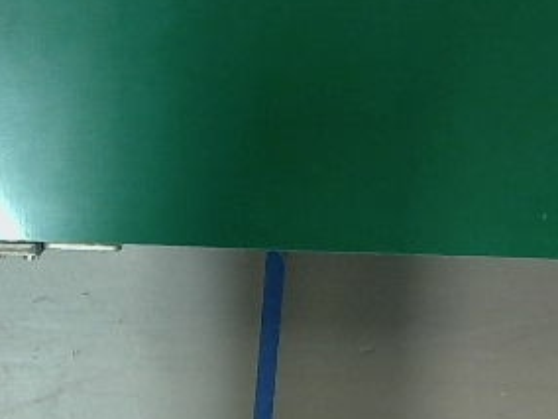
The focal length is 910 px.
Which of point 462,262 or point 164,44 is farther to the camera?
point 462,262

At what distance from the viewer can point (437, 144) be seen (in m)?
0.392

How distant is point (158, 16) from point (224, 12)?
0.090ft

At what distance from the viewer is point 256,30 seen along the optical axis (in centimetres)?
37.6

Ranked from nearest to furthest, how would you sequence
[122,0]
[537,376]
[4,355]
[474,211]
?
[122,0]
[474,211]
[4,355]
[537,376]

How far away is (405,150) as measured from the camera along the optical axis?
0.391 meters

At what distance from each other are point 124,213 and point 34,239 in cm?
4.0

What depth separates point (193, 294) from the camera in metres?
0.467

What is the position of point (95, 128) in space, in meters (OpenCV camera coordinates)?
(-0.077, -0.034, 0.377)

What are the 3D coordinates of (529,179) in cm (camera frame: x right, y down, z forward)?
(10.5, -1.2, 39.8)

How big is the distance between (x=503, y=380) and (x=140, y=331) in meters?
0.193

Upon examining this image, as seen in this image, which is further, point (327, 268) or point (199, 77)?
point (327, 268)

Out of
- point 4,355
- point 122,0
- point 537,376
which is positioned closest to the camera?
point 122,0

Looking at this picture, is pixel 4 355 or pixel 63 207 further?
pixel 4 355

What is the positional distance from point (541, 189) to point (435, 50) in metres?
0.076

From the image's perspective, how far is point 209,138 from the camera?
382 millimetres

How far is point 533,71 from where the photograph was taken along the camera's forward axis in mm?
390

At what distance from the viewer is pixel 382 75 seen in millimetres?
384

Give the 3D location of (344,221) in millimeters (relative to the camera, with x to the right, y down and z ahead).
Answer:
(28, 5, 394)

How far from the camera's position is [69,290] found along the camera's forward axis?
46.1 centimetres

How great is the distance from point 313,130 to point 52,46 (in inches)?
4.50

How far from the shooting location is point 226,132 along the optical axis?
38.3 cm

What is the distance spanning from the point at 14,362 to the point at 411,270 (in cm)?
21.1
